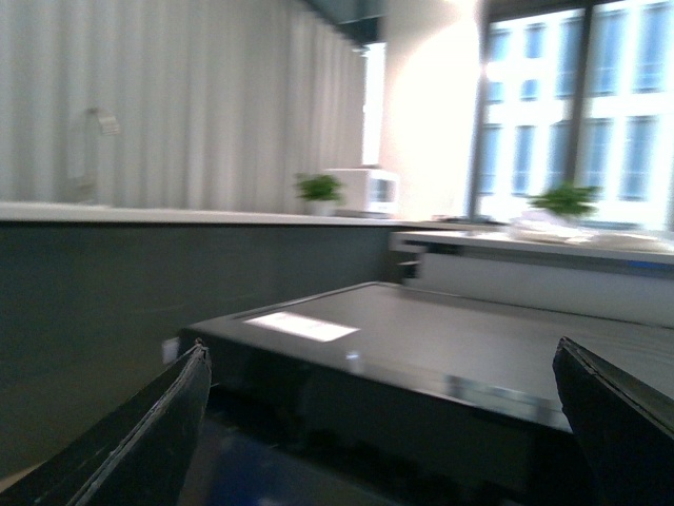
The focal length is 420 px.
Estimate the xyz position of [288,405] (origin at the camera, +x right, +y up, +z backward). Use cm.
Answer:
(-4.8, -14.3, -40.7)

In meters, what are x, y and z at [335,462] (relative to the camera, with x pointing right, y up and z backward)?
(-0.002, -0.184, -0.376)

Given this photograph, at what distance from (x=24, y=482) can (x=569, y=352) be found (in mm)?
104

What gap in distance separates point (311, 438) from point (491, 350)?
238 millimetres

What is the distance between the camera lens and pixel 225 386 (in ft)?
1.461

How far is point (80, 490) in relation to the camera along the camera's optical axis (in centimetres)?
5.9

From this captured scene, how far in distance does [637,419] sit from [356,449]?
1.072ft

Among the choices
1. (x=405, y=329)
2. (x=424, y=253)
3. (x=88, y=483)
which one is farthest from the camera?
(x=424, y=253)

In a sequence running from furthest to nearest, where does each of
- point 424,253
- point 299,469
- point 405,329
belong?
point 424,253 → point 405,329 → point 299,469

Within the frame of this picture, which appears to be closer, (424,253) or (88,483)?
(88,483)

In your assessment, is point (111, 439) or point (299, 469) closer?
point (111, 439)

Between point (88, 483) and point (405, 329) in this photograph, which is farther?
point (405, 329)

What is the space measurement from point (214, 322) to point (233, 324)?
0.075ft

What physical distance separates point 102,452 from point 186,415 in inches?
0.87

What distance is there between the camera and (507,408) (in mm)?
324

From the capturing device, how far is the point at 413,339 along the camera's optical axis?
0.516 m

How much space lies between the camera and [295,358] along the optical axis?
41.0 cm

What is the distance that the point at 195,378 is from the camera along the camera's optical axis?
0.091 meters

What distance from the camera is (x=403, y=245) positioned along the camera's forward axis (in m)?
0.948

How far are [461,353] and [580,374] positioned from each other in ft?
1.334

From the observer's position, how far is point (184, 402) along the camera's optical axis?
8.6cm

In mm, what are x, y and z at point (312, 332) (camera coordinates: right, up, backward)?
(-31, -91, -510)

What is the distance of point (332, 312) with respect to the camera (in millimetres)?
631
